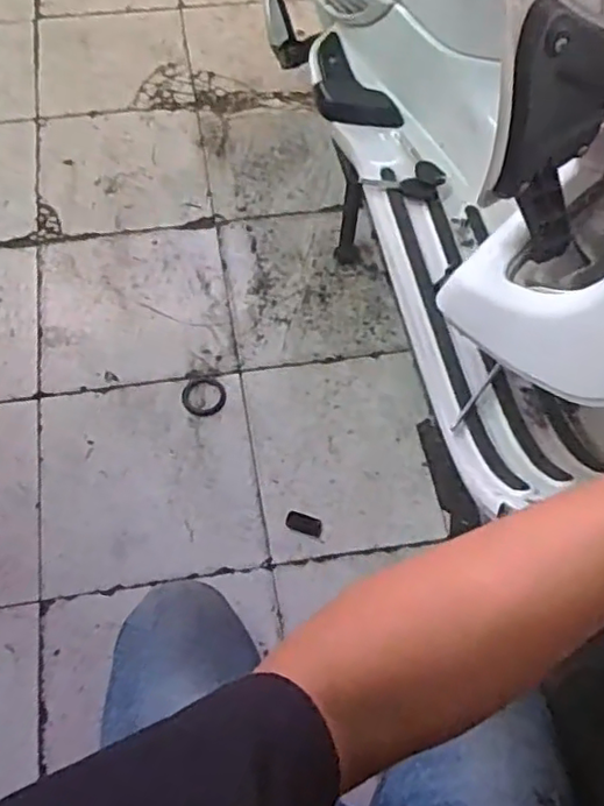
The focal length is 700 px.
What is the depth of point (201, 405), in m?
1.04
